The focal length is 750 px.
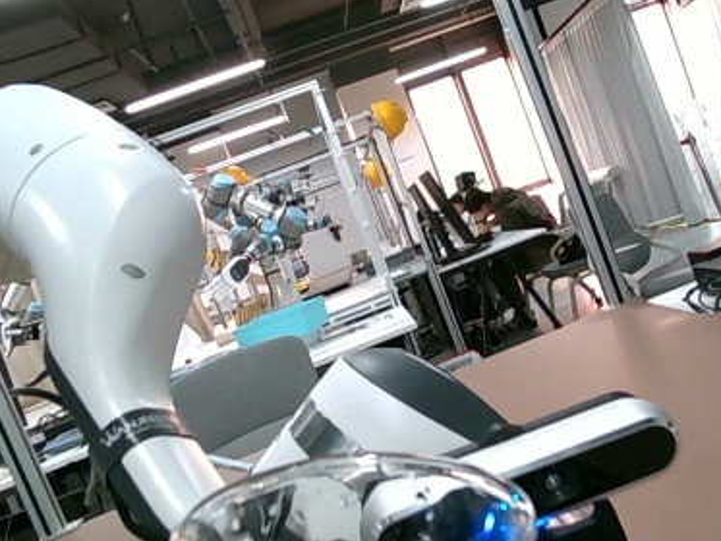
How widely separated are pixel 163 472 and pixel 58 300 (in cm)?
12.6

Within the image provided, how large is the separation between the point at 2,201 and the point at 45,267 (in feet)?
0.220

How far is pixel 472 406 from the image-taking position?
33.4 centimetres

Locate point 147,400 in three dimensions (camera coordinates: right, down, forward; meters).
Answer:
(-0.119, 0.074, 0.434)

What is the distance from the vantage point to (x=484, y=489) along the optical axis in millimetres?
141

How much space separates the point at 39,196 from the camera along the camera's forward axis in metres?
0.479

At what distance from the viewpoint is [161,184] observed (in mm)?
481

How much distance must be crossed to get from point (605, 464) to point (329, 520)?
0.116 m

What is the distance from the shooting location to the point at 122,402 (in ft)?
1.403

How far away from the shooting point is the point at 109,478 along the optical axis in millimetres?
408

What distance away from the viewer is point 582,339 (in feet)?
4.229

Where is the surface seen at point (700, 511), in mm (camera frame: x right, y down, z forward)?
(281, 200, 589)

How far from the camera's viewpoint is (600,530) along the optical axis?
235 mm

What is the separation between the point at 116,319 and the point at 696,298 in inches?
41.92

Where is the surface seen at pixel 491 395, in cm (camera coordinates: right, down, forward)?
(20.9, 19.7, 116.6)

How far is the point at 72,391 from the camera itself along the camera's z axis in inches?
17.24

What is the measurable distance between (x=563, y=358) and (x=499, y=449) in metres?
1.007
